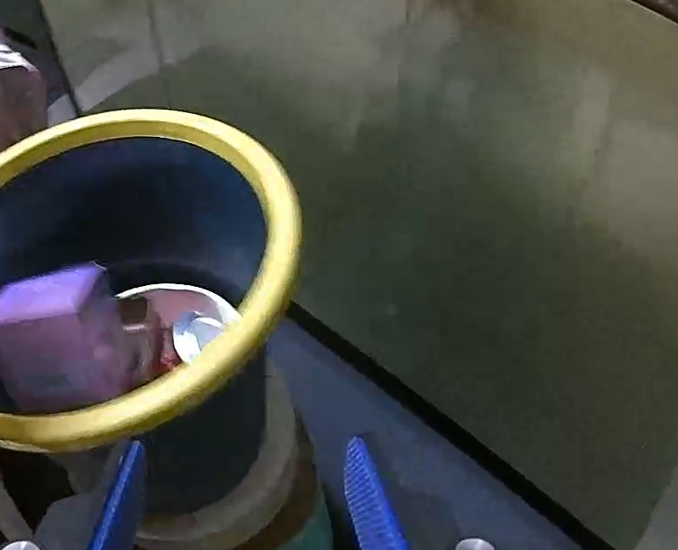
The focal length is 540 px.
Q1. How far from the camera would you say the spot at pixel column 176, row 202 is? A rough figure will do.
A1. Approximately 14 in.

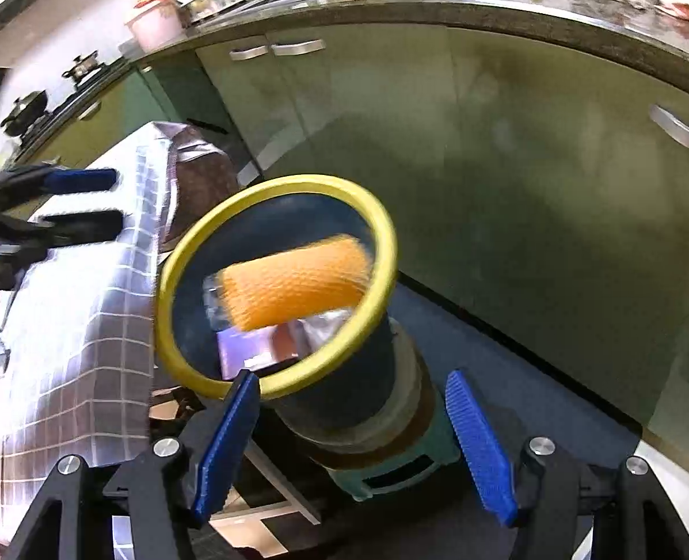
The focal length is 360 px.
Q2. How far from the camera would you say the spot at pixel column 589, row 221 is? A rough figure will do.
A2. Approximately 15 in.

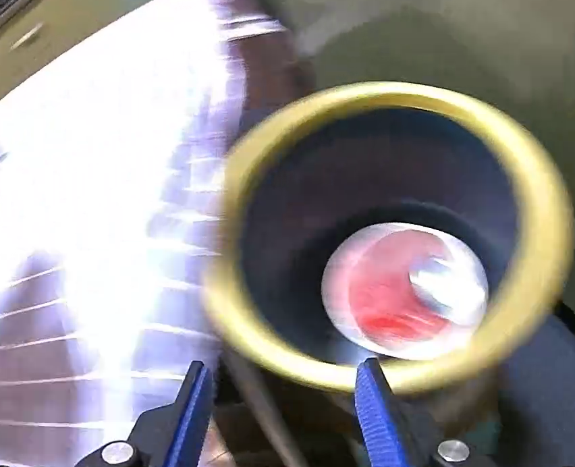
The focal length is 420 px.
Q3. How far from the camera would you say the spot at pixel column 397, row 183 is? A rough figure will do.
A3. Approximately 16 in.

